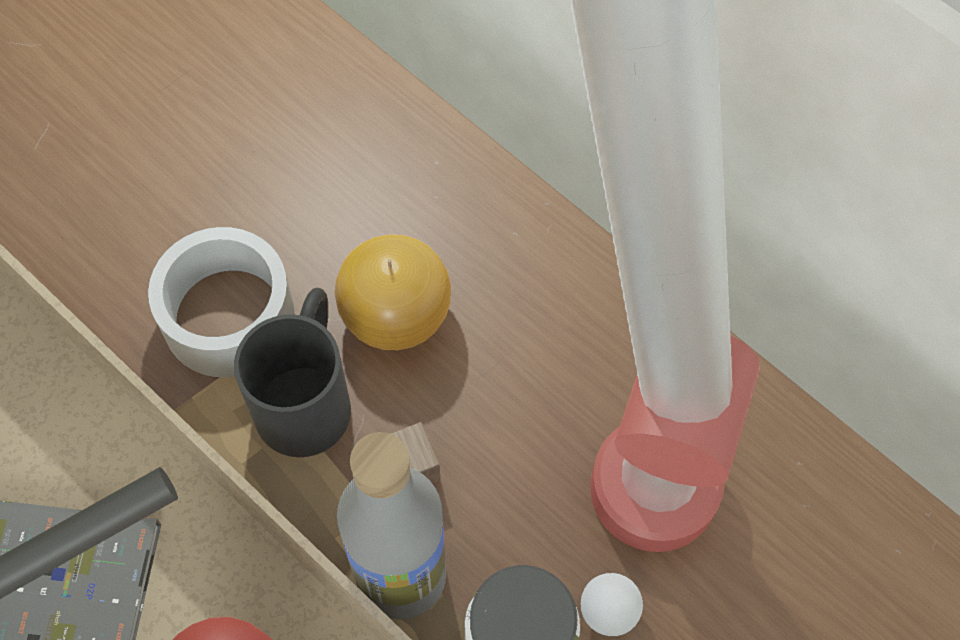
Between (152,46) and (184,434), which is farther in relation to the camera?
(152,46)

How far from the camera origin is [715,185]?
54.8cm

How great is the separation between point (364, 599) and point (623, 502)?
0.18 m

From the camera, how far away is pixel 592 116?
52.1cm

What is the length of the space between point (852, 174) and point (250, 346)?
436 mm

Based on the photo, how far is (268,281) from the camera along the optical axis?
0.97 meters

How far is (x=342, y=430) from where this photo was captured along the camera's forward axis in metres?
0.92

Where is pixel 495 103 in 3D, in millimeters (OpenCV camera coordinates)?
(15, -207, 1265)

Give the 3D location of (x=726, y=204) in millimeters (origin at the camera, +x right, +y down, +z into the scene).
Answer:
(202, -95, 1085)

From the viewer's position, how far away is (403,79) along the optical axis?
3.452ft

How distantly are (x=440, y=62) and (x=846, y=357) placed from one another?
48.1 centimetres

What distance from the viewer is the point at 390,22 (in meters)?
1.31

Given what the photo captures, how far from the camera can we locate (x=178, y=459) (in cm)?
91.3

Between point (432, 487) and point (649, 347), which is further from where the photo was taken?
point (432, 487)

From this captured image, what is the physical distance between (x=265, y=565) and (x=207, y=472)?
0.08 m

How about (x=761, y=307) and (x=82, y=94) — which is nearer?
(x=82, y=94)

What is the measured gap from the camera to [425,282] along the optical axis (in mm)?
899
